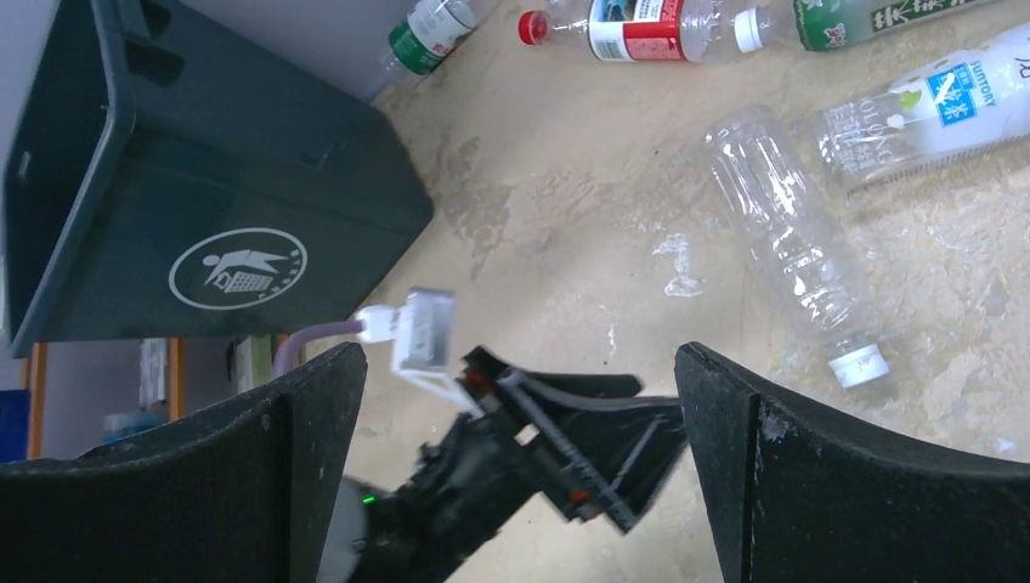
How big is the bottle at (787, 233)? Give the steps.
Actual size ≈ 21.4 cm
Opposite edges: (721, 121), (874, 379)
Size in the image = √((874 − 721)² + (379 − 121)²) = 300 px
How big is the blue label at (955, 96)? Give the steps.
Actual size ≈ 3.2 cm
Opposite edges: (947, 70), (963, 120)
Size in the image = √((963 − 947)² + (120 − 70)²) = 52 px
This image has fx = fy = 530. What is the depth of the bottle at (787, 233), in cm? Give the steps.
Depth = focal length × actual size ÷ size in the image = 530 × 21.4 ÷ 300 = 37.8 cm
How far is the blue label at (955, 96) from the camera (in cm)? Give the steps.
Depth = focal length × actual size ÷ size in the image = 530 × 3.2 ÷ 52 = 32.6 cm
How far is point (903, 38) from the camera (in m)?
0.38
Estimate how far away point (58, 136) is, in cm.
58.6
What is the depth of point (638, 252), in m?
0.49
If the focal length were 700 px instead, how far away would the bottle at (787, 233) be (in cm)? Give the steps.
Depth = focal length × actual size ÷ size in the image = 700 × 21.4 ÷ 300 = 49.9 cm
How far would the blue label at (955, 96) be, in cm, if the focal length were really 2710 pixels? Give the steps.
Depth = focal length × actual size ÷ size in the image = 2710 × 3.2 ÷ 52 = 166.8 cm
